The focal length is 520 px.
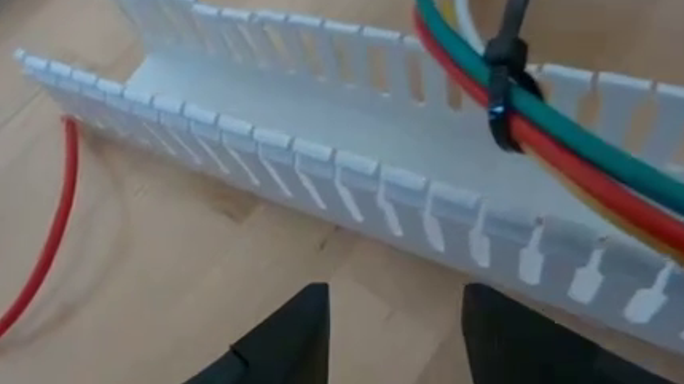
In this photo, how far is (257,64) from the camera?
0.229 metres

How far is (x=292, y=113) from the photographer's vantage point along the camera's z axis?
21.7 centimetres

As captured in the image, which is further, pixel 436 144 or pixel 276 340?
pixel 436 144

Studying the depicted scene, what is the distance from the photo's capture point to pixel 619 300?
126 millimetres

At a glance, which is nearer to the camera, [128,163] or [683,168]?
[683,168]

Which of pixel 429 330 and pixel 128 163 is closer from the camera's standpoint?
pixel 429 330

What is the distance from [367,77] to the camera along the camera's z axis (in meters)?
0.197

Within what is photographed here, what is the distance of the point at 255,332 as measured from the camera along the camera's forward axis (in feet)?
0.266

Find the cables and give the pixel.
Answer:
(638, 176)

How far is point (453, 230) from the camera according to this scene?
0.139 metres

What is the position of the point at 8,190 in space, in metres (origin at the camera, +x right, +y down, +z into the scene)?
(-0.155, -0.001, 0.242)

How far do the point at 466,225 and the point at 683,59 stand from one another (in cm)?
12.3

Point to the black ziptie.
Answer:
(506, 80)

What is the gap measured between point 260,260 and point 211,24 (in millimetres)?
104

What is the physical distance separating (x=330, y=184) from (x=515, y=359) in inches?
3.44

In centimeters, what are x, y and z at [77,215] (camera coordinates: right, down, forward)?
(-11.3, 1.0, 22.3)

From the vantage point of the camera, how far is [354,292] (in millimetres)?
173

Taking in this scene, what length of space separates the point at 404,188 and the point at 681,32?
142 millimetres

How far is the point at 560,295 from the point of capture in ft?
0.467
